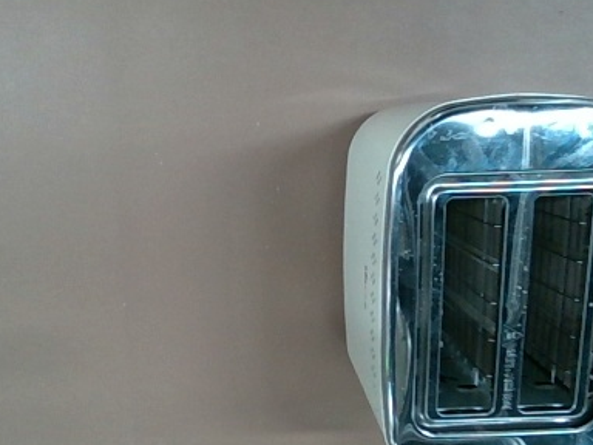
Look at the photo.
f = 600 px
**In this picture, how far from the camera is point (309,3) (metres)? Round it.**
about 0.51 metres

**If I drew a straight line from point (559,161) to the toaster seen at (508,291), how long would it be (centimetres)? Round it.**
about 8 centimetres

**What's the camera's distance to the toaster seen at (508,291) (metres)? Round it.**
about 0.38 metres

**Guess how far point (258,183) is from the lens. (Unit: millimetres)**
about 529 millimetres

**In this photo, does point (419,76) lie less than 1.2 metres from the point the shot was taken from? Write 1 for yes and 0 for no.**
1

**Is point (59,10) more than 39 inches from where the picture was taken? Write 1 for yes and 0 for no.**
0

